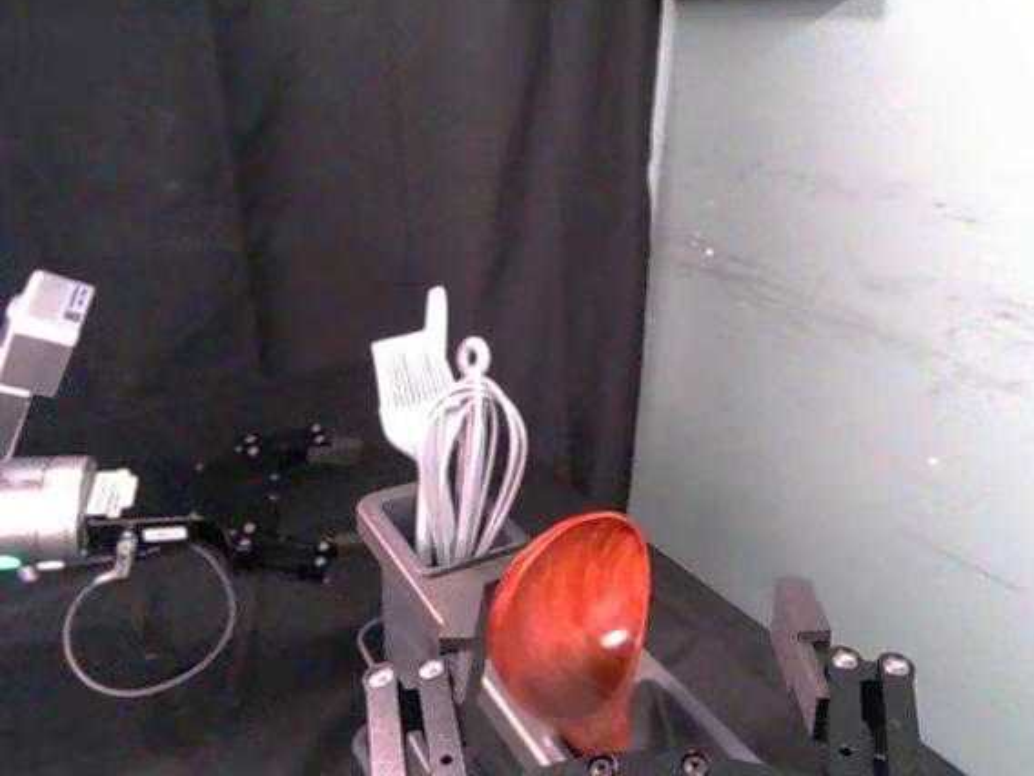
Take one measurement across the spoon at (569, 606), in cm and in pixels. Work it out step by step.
Actual size ≈ 6.5 cm
Endpoints: (551, 727), (583, 514)
Apparent size = √((583 − 551)² + (727 − 514)²) = 215 px
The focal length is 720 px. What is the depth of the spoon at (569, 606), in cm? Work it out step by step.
Distance = focal length × actual size / apparent size = 720 × 6.5 / 215 = 21.8 cm
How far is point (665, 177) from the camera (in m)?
0.936
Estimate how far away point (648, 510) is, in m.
1.058
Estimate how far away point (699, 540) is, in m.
0.987
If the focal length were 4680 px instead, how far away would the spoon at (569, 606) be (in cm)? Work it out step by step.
Distance = focal length × actual size / apparent size = 4680 × 6.5 / 215 = 141.5 cm
